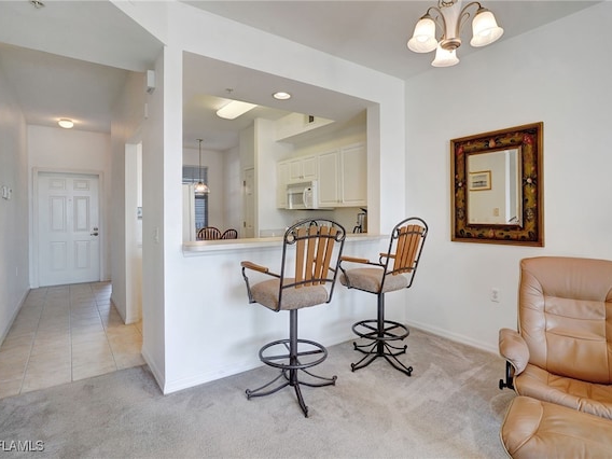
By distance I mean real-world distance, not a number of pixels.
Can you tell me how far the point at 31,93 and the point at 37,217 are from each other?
2576mm

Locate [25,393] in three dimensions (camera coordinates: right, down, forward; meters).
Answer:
(-1.90, 1.12, 2.44)

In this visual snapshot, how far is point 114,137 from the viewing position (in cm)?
466

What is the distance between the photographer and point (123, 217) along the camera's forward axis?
13.5ft

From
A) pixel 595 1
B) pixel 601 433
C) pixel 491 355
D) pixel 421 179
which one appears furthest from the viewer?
pixel 421 179

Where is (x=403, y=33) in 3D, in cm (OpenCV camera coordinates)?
(79, -158, 282)

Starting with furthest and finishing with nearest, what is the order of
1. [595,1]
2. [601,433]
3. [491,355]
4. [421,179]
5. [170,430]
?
[421,179] → [491,355] → [595,1] → [170,430] → [601,433]

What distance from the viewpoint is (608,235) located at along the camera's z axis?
7.91 ft

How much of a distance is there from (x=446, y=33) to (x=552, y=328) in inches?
71.3

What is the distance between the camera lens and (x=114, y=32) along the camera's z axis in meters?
2.20

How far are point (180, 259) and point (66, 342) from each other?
1944 millimetres

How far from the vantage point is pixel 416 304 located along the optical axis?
3731 millimetres

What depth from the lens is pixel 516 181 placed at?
287 centimetres

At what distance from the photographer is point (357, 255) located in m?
3.47

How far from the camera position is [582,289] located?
6.70ft

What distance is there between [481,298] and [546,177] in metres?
1.17

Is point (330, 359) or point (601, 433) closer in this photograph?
point (601, 433)

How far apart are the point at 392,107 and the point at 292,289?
7.99ft

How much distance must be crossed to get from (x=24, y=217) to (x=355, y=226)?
16.0ft

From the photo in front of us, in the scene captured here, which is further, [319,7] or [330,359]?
[330,359]

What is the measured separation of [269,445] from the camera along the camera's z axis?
188cm

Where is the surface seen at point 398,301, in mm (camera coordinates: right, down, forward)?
(1007, 780, 3800)

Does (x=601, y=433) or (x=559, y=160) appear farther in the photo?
(x=559, y=160)
